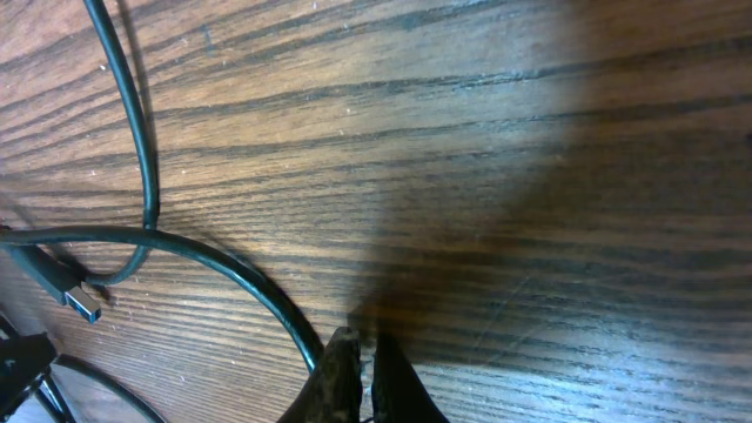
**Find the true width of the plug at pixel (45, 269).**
1.1 centimeters

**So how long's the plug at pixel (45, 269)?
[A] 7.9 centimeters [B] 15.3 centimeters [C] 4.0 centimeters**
C

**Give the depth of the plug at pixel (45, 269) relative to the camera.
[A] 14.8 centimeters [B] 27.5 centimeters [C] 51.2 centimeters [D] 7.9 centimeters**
A

